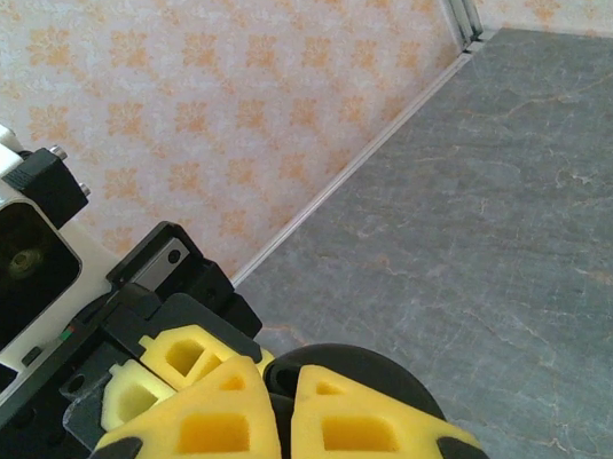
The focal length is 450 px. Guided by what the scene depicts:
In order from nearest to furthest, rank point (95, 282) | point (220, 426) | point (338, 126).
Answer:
1. point (220, 426)
2. point (95, 282)
3. point (338, 126)

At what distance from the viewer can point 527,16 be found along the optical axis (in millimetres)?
703

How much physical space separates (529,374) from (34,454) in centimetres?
41.3

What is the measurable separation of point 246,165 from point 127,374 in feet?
2.026

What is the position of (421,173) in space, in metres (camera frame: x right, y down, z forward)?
(0.164, -0.081, 0.650)

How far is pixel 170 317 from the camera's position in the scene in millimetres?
148

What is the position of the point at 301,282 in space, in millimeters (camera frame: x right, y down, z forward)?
(-7, 76, 648)

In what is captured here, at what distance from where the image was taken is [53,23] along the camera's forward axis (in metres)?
0.518

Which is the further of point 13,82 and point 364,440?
point 13,82

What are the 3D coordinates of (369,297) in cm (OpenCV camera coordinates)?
(7.9, 8.5, 57.0)

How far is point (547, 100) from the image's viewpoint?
1.990 ft

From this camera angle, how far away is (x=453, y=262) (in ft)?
1.759

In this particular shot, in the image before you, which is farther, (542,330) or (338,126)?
(338,126)

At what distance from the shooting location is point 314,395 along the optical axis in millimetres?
77

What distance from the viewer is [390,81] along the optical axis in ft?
2.608

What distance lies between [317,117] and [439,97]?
0.199 m

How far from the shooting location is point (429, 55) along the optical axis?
0.810 m

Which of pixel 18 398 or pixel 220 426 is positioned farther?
pixel 18 398

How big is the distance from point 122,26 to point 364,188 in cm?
40.5

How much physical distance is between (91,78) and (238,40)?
8.29 inches

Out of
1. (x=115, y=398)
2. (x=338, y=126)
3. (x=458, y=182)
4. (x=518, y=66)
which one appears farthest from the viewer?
(x=338, y=126)

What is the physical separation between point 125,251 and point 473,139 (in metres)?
0.548

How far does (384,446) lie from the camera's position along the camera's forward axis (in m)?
0.072
